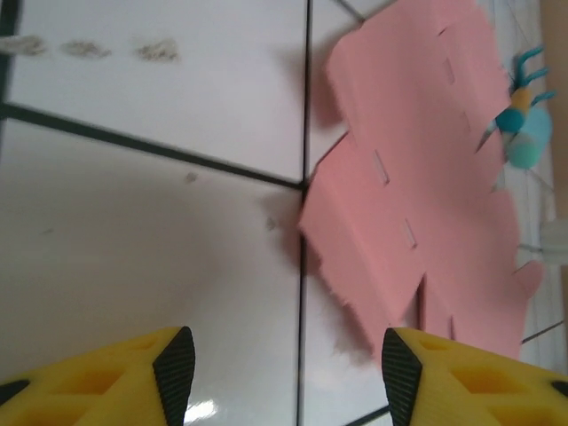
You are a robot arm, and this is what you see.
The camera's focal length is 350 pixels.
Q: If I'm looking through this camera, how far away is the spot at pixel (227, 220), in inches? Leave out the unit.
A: 4.5
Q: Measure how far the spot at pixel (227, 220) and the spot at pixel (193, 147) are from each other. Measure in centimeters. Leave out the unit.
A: 2.5
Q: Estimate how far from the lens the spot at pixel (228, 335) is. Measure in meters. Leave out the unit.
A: 0.112
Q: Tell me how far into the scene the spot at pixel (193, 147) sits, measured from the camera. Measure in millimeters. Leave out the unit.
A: 109
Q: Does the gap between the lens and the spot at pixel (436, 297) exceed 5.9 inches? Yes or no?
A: yes
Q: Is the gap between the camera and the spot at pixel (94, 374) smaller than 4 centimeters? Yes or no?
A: no
